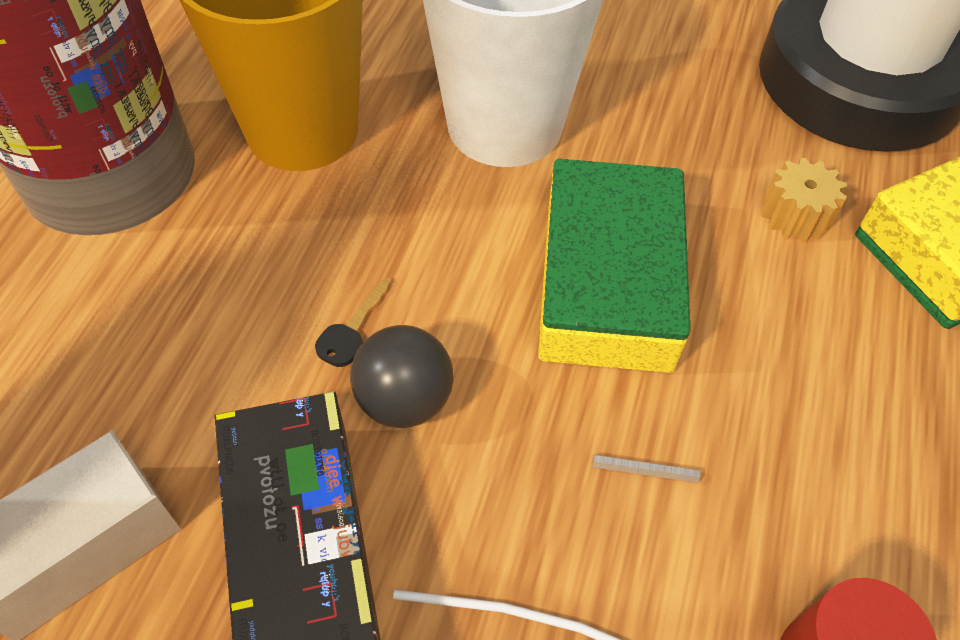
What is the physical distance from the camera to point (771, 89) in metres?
0.486

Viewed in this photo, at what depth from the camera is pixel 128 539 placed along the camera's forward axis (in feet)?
1.075

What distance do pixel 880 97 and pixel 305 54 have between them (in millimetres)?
285

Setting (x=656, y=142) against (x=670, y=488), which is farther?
(x=656, y=142)

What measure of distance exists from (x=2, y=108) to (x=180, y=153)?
89mm

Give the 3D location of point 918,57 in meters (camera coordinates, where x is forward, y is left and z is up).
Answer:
(0.446, -0.222, 0.133)

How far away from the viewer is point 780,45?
47.0 cm

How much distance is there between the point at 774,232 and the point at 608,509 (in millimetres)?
174

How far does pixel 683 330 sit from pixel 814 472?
0.081 m

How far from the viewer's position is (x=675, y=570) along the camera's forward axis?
0.344m

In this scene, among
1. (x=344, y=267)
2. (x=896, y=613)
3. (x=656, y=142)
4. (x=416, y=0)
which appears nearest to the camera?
(x=896, y=613)

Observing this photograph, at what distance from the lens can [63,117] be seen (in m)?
0.371

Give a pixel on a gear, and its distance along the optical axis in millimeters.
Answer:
(803, 199), 421 millimeters

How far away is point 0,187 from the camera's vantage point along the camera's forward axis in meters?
0.448

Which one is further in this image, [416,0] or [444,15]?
[416,0]

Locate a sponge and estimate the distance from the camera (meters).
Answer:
[615, 267], 0.383 meters

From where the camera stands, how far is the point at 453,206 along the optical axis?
446mm

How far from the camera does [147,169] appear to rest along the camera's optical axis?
417mm

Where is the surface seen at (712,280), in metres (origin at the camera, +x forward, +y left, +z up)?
(0.422, -0.112, 0.019)
